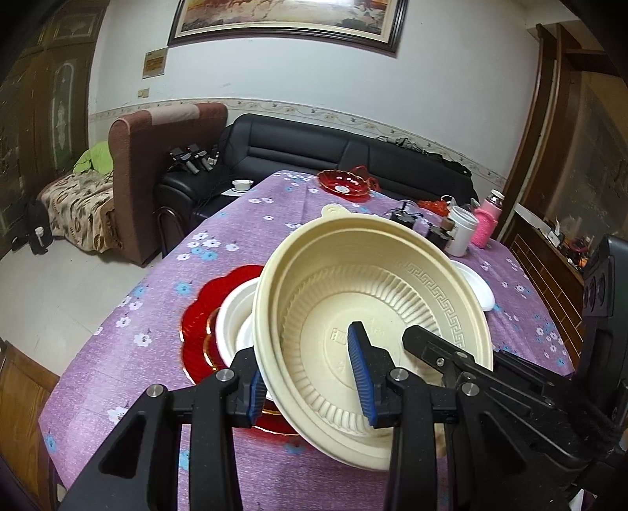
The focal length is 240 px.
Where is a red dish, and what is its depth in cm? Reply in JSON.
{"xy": [341, 183], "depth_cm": 73.7}
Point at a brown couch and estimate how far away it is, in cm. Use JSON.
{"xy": [142, 137], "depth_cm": 84.8}
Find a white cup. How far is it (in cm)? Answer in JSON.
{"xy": [465, 222], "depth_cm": 49.0}
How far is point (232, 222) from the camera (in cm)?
42.5
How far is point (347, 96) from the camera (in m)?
1.410
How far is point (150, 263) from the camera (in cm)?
130.2
